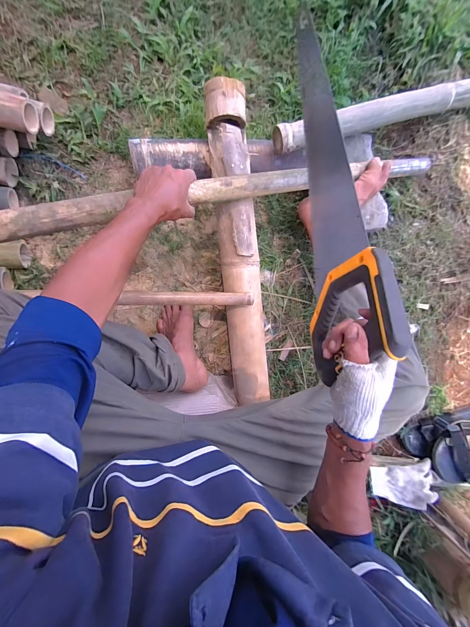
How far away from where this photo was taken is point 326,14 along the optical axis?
30.62 inches

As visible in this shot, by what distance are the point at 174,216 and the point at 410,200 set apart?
696mm

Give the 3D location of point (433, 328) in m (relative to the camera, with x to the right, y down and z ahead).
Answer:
(0.553, 0.041, 0.733)

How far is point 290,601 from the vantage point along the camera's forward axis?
17.6 centimetres

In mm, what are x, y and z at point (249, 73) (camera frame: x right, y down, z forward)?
(42, -690, 755)

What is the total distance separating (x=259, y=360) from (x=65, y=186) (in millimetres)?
643

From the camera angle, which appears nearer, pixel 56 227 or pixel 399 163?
pixel 56 227

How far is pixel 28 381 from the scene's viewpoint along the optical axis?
0.216 m

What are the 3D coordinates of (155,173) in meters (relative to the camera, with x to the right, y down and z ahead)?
(-0.140, -0.245, 0.461)

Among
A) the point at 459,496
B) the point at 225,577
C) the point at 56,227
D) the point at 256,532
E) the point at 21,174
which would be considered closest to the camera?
the point at 225,577

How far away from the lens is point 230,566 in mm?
188

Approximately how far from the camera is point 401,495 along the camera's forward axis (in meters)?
0.651

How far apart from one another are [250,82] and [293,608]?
3.407 feet

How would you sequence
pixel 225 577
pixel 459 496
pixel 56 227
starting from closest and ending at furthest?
pixel 225 577 < pixel 56 227 < pixel 459 496

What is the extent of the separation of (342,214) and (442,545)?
0.800 meters

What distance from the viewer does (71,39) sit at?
0.659m

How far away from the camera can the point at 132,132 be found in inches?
27.05

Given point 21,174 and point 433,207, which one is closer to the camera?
point 21,174

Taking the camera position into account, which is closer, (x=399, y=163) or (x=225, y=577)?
(x=225, y=577)

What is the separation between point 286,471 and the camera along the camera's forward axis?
1.516 feet

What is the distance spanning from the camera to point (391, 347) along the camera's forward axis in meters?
0.259

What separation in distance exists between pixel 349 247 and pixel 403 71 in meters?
0.837

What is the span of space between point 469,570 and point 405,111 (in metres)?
1.066
